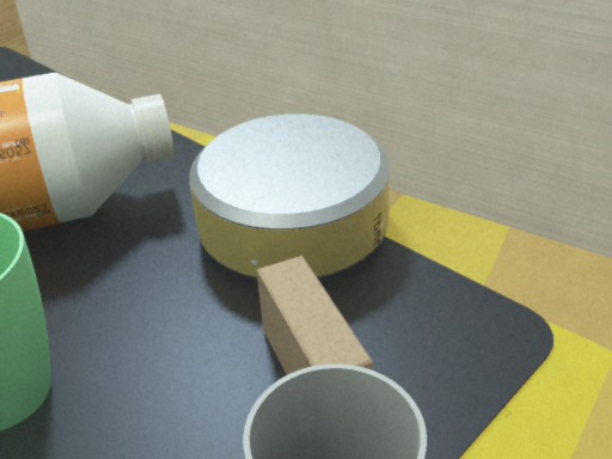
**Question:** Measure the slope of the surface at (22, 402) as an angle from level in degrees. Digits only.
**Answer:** 79

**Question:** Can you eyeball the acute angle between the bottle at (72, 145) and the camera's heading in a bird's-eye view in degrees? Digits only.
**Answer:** 73

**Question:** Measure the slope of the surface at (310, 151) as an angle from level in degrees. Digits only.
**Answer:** 0

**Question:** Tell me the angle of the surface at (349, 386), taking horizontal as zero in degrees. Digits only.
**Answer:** 89

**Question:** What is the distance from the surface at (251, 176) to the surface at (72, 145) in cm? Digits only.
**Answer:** 7.5

